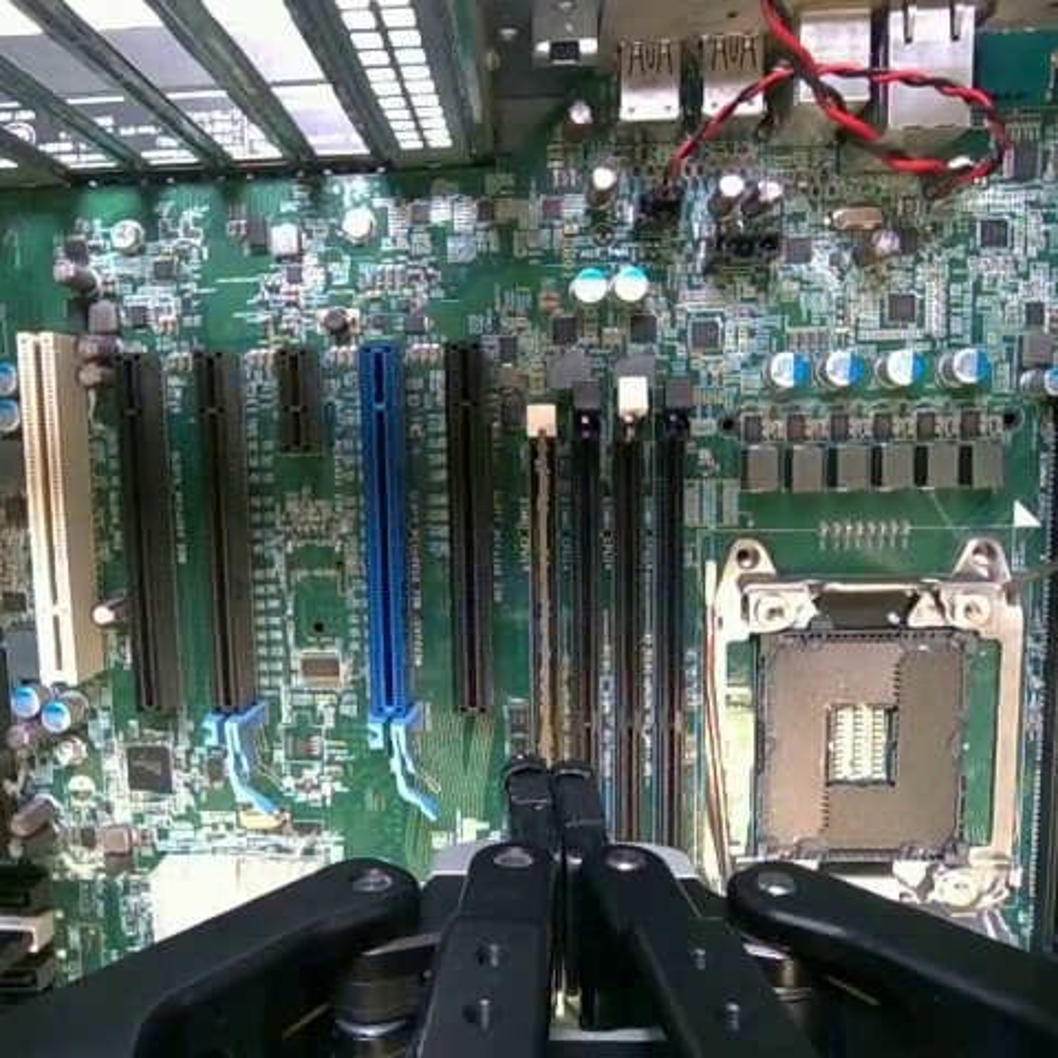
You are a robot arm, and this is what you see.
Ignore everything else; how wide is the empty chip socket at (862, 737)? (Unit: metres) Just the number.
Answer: 0.047
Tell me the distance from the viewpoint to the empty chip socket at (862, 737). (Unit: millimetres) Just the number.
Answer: 213
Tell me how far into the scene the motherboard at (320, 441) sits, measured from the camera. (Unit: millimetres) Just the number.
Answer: 214
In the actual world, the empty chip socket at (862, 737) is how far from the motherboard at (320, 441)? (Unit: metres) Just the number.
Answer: 0.153
